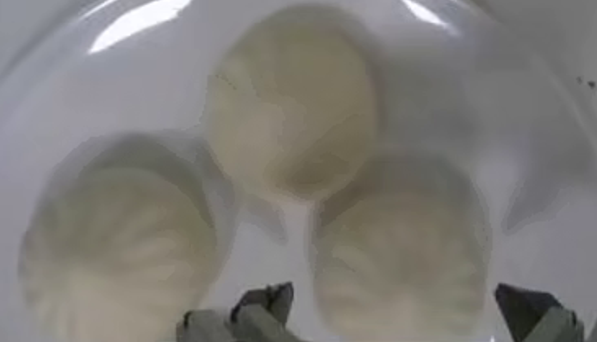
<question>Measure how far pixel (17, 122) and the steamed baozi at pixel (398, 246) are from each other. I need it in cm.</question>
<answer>It comes to 17.6 cm.</answer>
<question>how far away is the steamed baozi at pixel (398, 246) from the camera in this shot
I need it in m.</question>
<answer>Depth: 0.240 m.</answer>
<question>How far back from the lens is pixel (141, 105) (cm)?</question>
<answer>The camera is 26.2 cm from pixel (141, 105).</answer>
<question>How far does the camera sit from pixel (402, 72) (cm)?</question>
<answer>About 25.6 cm from the camera.</answer>
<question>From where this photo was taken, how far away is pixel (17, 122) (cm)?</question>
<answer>The depth is 25.4 cm.</answer>
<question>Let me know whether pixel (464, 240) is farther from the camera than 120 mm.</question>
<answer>yes</answer>
